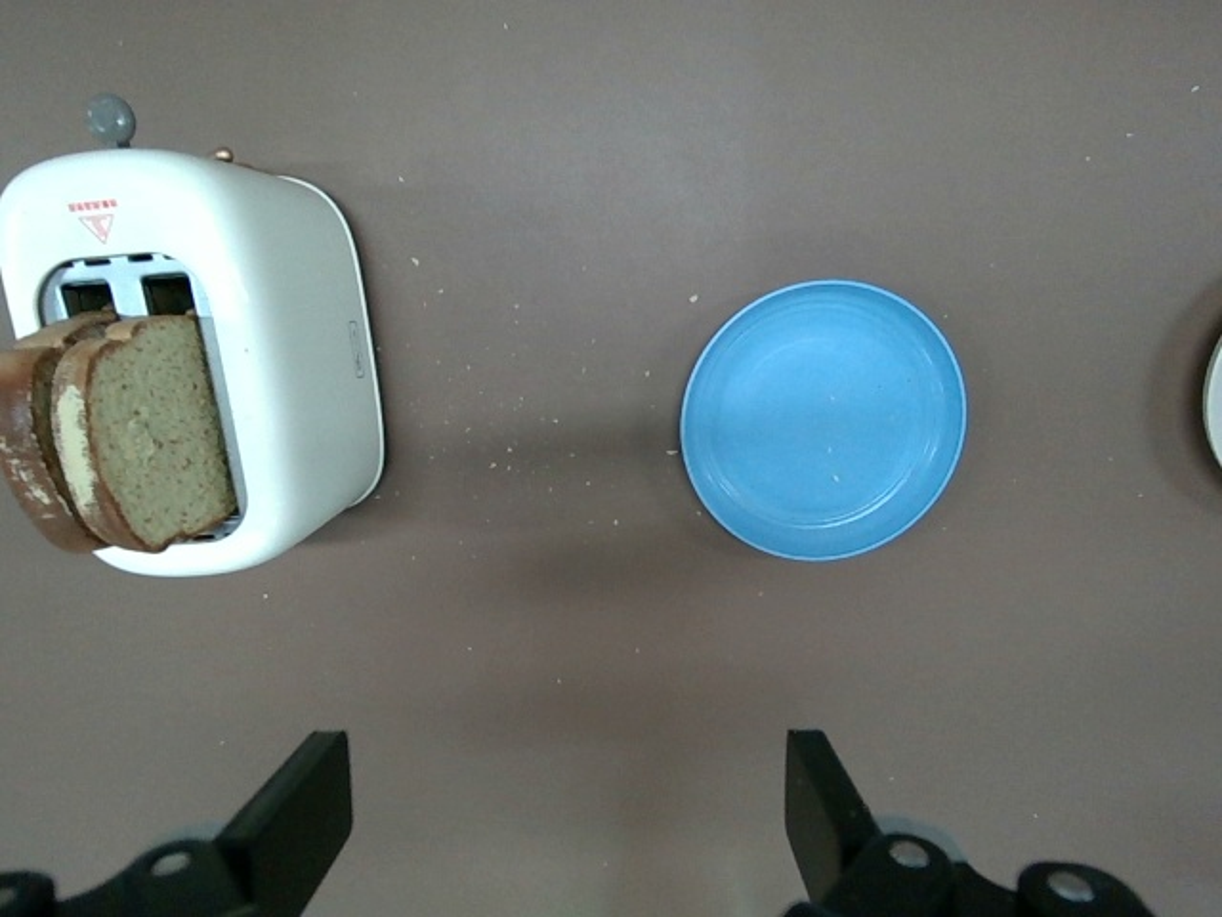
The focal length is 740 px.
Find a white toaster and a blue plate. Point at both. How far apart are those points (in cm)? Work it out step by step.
White toaster: pixel (287, 325), depth: about 39.9 cm
Blue plate: pixel (825, 423), depth: about 53.4 cm
Offset across the image: about 33.2 cm
Depth offset = 53.4 - 39.9 = 13.5 cm
Distance = sqrt(offset across the image^2 + depth offset^2) = sqrt(33.2^2 + 13.5^2) = 35.8 cm
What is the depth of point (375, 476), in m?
0.532
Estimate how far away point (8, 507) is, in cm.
56.8
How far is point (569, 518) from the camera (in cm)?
56.2
